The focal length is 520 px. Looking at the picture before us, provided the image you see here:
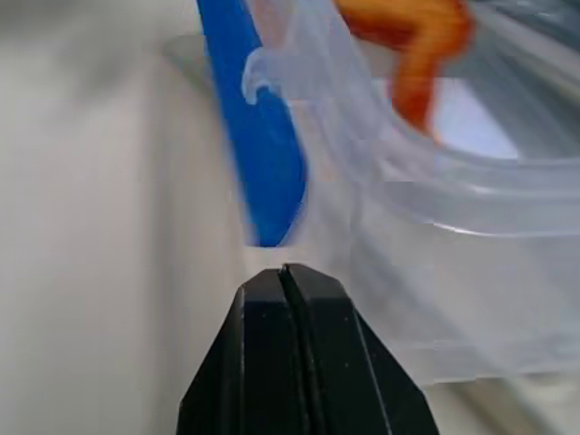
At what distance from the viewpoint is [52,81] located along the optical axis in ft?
0.764

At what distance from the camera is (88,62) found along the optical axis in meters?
0.246

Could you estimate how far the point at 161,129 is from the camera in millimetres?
218

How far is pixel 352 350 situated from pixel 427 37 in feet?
0.548

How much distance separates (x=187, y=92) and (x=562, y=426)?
0.632ft

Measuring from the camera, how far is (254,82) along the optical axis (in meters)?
0.120

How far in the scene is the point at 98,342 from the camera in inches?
5.69

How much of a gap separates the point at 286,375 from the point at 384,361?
0.013 meters

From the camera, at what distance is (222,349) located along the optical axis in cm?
6.7

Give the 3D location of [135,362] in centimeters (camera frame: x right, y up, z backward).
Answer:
(-4.4, -4.1, -14.2)

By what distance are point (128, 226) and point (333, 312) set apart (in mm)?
124

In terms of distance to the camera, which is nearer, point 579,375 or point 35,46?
point 579,375

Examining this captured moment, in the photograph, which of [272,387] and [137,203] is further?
[137,203]

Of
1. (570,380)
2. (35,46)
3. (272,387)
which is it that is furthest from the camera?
(35,46)

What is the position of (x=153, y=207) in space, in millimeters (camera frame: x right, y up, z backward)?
(-50, 4, -187)

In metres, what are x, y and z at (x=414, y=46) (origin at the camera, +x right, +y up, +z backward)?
(0.048, 0.066, -0.204)

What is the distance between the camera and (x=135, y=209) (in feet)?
0.606

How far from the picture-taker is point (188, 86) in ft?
0.787

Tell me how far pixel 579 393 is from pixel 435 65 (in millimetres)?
121

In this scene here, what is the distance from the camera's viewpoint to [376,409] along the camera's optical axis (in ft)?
0.197

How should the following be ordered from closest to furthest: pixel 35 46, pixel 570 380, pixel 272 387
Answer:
pixel 272 387
pixel 570 380
pixel 35 46

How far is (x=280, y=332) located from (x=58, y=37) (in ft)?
0.808

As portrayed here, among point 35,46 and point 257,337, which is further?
point 35,46
